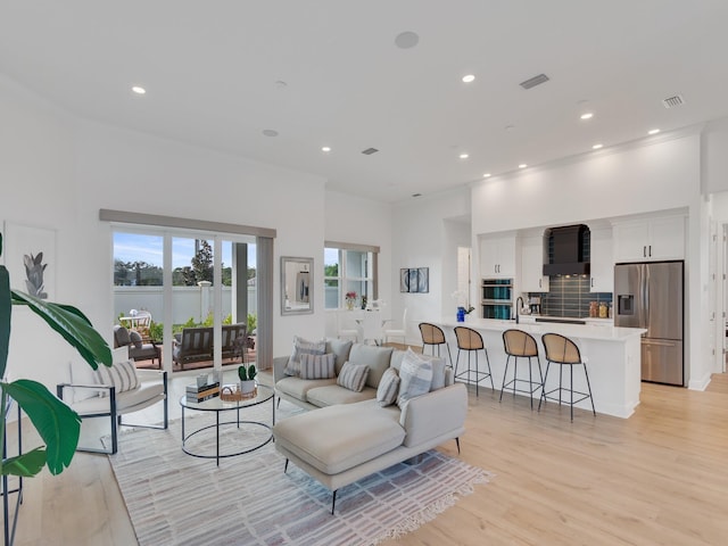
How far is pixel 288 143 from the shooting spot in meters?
5.86

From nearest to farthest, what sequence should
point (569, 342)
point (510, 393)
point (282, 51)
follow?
point (282, 51), point (569, 342), point (510, 393)

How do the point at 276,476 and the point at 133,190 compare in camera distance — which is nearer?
the point at 276,476

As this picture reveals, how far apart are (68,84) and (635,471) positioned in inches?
264

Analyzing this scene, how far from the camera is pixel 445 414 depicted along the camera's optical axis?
3133 mm

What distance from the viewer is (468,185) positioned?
8242 mm

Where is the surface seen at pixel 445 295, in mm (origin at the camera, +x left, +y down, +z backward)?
(-1937, 528, -8852)

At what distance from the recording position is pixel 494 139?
18.5 feet

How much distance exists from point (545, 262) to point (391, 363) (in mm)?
5051

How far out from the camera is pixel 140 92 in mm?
4277

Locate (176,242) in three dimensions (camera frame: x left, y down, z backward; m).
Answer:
(3.08, -0.50, -6.12)

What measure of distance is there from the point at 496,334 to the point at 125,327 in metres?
5.52

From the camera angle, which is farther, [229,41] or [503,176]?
[503,176]

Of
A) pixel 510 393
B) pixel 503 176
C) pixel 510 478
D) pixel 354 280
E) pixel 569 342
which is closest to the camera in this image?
pixel 510 478

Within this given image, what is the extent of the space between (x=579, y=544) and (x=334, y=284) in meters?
7.38

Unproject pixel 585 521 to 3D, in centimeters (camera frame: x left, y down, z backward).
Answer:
(-143, 161, -241)

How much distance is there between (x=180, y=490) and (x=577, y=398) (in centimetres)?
439

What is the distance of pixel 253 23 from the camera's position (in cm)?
313

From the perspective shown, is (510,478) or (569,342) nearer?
(510,478)

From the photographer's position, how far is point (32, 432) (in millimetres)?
3908

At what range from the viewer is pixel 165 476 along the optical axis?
301cm

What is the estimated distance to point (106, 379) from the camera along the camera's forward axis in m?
3.66

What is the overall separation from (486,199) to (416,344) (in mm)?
3854
